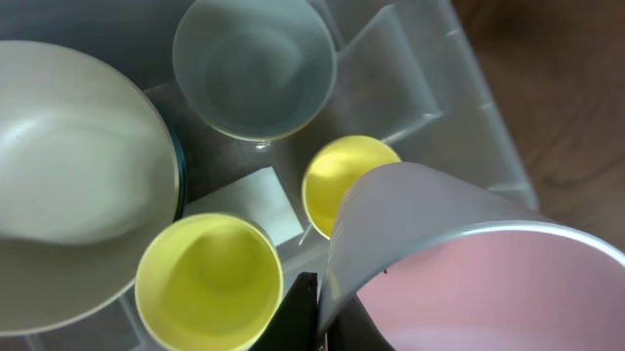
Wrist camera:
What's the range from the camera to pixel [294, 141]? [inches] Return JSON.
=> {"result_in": 12.0}
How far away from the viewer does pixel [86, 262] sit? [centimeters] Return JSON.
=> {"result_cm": 22.7}
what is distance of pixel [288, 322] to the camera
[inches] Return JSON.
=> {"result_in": 2.5}
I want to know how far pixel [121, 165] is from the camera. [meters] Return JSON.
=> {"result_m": 0.248}
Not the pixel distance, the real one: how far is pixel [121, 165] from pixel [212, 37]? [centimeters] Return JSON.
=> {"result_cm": 12.6}
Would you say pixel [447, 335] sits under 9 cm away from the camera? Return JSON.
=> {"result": false}
